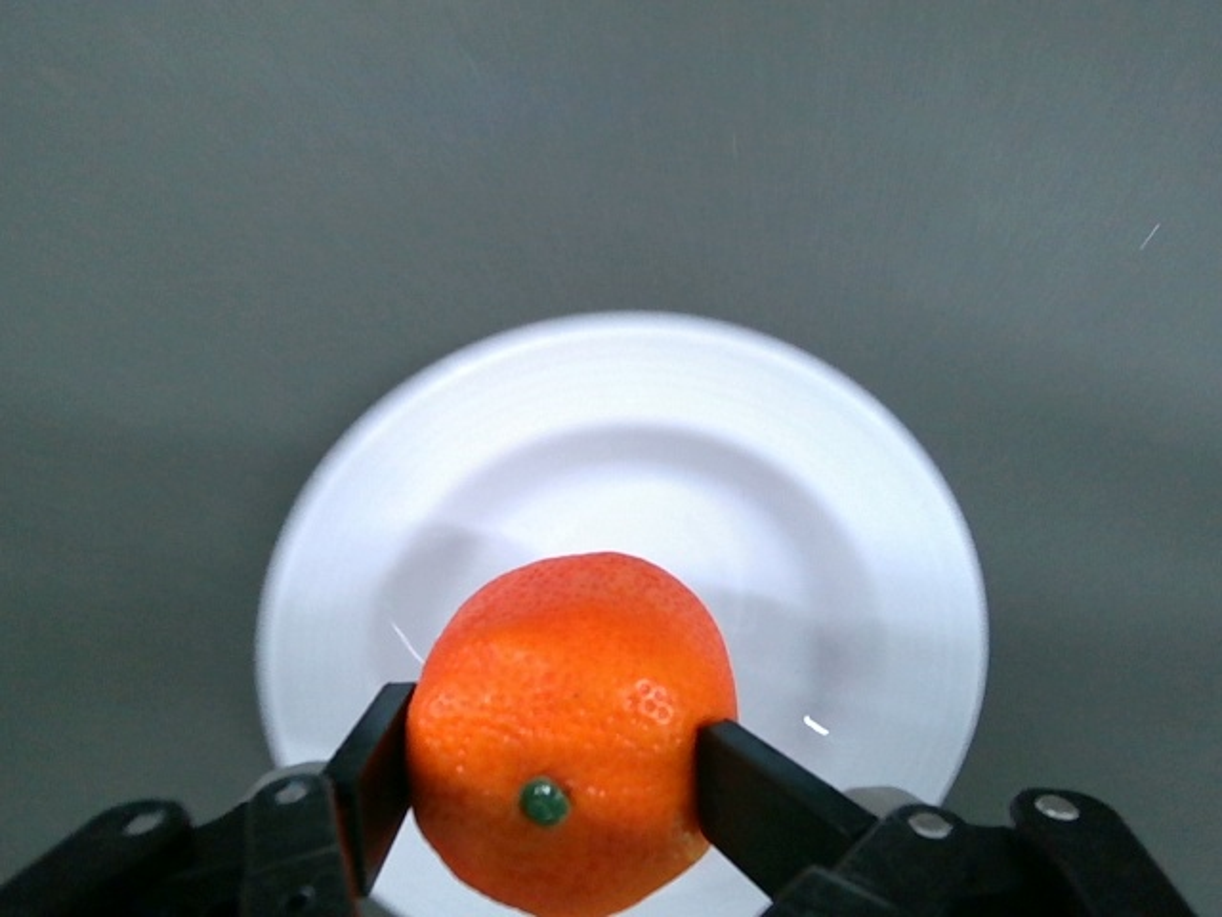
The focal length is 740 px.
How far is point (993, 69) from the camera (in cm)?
23.3
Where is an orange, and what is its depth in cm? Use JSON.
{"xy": [569, 682], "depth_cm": 13.0}
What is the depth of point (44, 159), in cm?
22.6
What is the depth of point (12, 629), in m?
0.26
